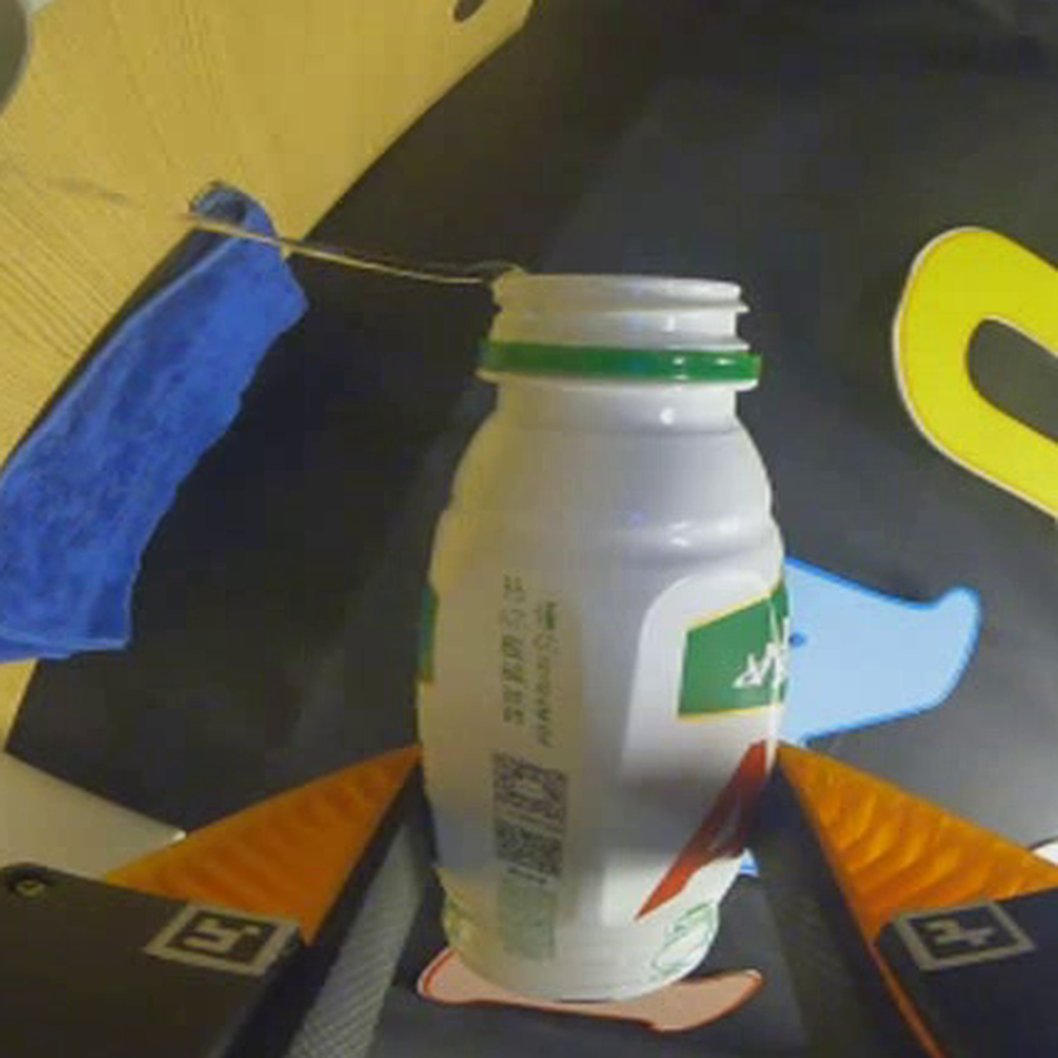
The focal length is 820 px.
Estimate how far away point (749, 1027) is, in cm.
48.0
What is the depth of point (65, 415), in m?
0.315
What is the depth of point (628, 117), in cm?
59.0
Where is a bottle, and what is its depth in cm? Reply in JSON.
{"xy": [610, 603], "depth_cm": 10.1}
